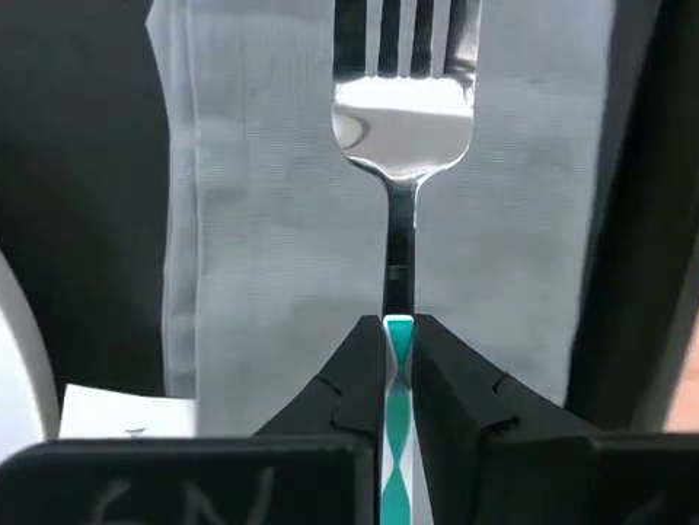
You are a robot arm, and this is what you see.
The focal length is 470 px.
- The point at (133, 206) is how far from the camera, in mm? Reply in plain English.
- In this image, the depth of the point at (133, 206) is roughly 146 mm.
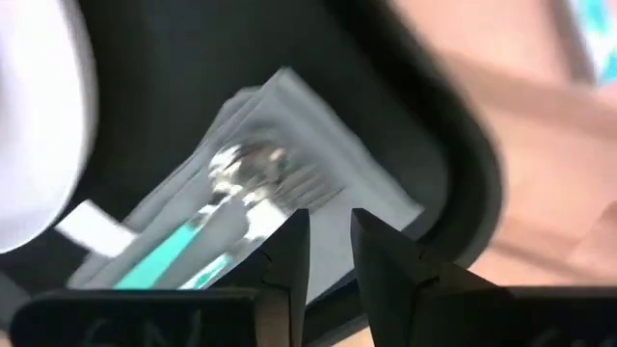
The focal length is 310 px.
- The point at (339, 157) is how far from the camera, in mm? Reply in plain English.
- In this image, the depth of the point at (339, 157) is roughly 172 mm.
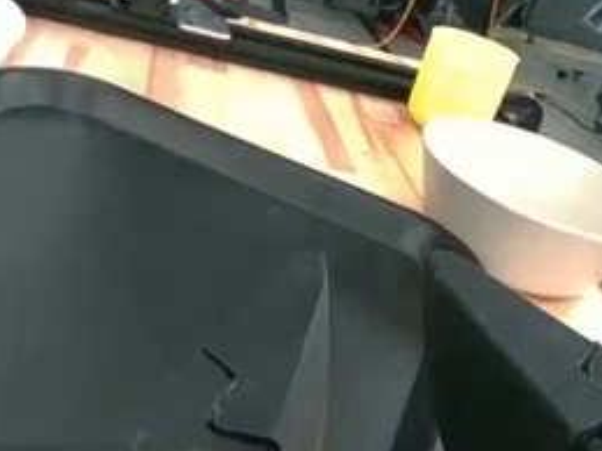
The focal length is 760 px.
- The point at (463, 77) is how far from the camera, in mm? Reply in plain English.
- In this image, the depth of the point at (463, 77) is roughly 680 mm.
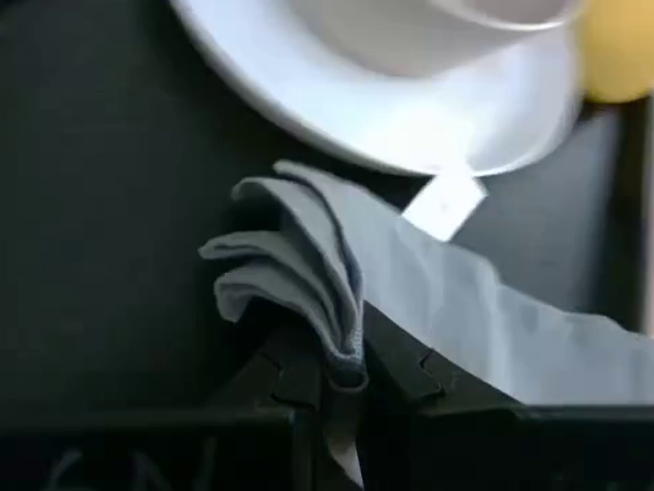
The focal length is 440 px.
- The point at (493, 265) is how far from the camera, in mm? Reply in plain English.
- In this image, the depth of the point at (493, 265) is roughly 233 mm.
